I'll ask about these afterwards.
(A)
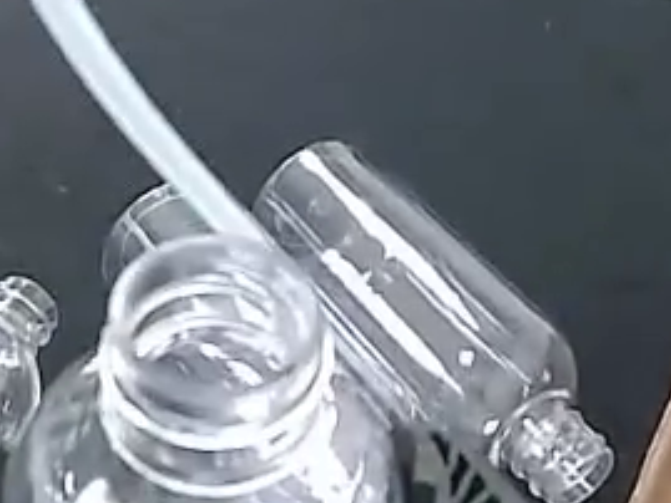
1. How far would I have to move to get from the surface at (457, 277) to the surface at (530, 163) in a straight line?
Approximately 9.0 cm.
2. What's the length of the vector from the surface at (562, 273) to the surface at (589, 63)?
Approximately 9.9 cm.
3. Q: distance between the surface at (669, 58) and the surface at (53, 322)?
Approximately 22.3 cm.
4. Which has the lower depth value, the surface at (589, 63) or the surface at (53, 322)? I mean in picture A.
The surface at (53, 322).
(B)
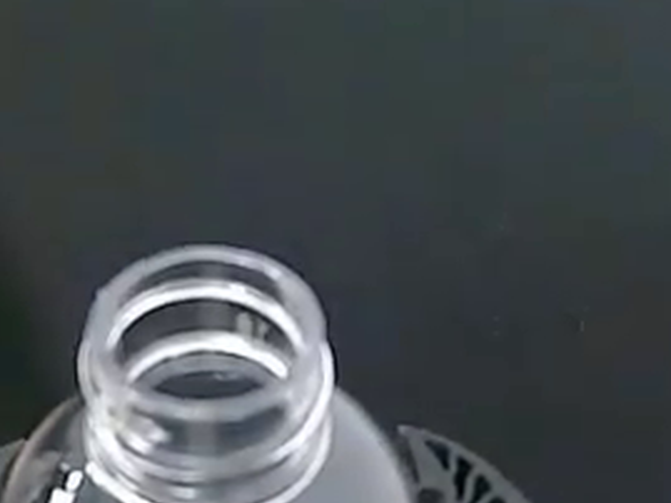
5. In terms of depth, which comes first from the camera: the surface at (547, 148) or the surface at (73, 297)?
The surface at (73, 297).
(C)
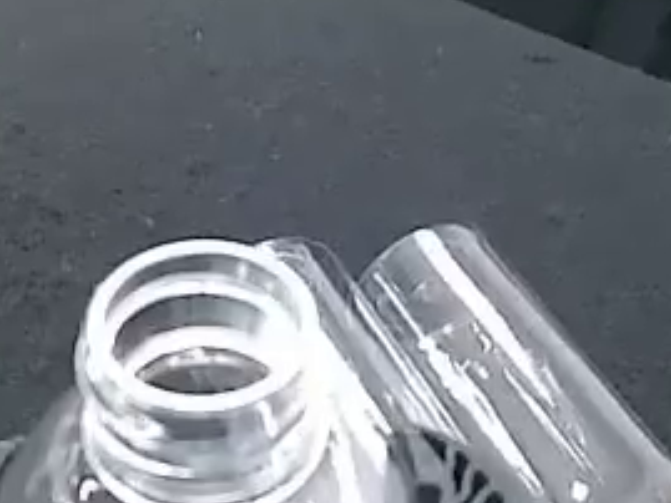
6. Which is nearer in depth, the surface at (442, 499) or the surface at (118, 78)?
The surface at (442, 499).
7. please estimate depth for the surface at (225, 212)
Approximately 31.4 cm.
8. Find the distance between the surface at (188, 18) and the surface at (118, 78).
Approximately 4.4 cm.
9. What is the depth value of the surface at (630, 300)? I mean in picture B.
Approximately 31.7 cm.
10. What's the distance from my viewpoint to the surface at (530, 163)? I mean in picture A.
Approximately 34.5 cm.
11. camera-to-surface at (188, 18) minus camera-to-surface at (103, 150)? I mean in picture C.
Approximately 5.9 cm.
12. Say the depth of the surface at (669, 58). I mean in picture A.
Approximately 38.5 cm.
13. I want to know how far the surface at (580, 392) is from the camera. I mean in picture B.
Approximately 30.0 cm.
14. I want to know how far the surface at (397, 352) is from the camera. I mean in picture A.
Approximately 26.2 cm.
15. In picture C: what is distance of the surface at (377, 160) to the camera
Approximately 34.2 cm.
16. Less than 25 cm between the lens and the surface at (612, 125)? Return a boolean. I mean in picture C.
False
